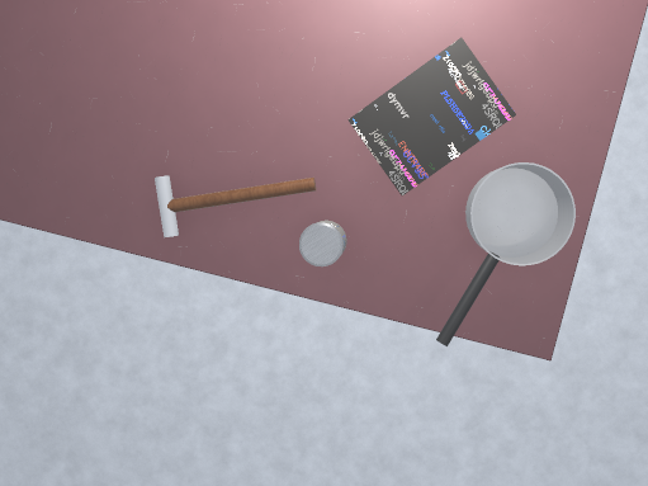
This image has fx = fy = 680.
Question: Is the book at (431, 117) in excess of 20in from the lens? Write 1 for yes and 0 for no.
Answer: 1

Question: Please report the distance between the lens and the hammer at (220, 198). No need to be exact. Tell me briefly.
Answer: Roughly 48in from the viewpoint.

Question: which is deeper the spot at (610, 199) or the spot at (403, 108)
Tell me briefly.
Answer: The farther one is the spot at (610, 199).

Question: What is the distance between the camera and the pot at (514, 225)? No need to be exact. Tell me briefly.
Answer: 47in or so.

Question: Is the spot at (417, 116) or the spot at (595, 244) the nearer one? Tell me briefly.
Answer: That's the spot at (417, 116).

